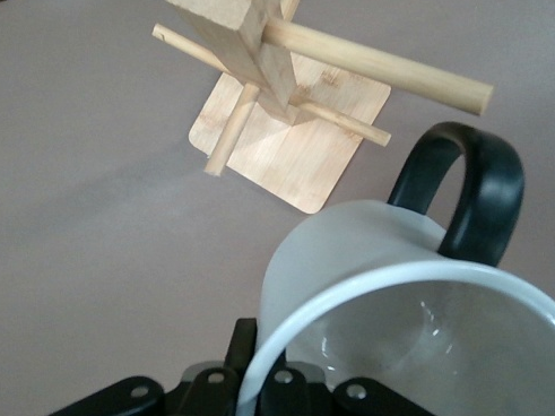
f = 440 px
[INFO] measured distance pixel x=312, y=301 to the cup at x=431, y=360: 10 centimeters
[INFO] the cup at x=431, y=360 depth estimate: 18 centimeters
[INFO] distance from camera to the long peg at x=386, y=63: 14 centimeters
